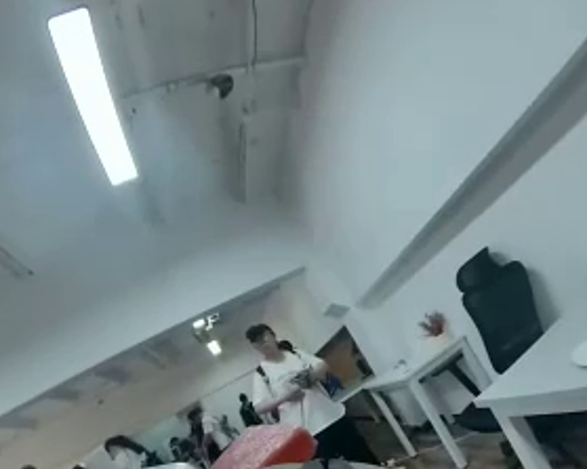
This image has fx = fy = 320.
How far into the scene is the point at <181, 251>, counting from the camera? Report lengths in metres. It's 3.214m away.
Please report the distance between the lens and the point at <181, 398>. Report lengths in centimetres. Somewhere near 465.5cm.
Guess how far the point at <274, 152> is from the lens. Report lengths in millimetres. Maybe 3192mm.
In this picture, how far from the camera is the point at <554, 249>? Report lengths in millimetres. It's 1234mm away.
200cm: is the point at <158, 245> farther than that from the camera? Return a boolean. true
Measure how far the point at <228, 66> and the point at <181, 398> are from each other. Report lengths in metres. Approximately 4.716m.
